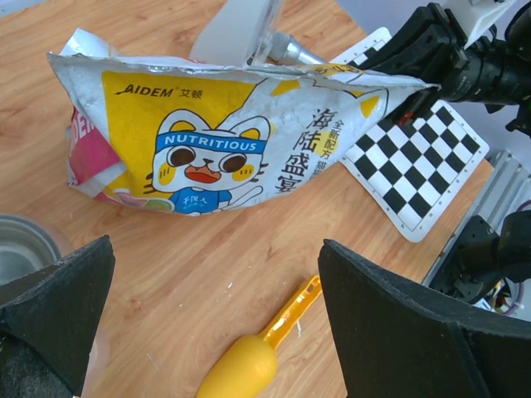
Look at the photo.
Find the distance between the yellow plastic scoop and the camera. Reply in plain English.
40.5 cm, roughly.

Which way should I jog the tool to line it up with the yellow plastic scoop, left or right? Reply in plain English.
Going by the photo, right.

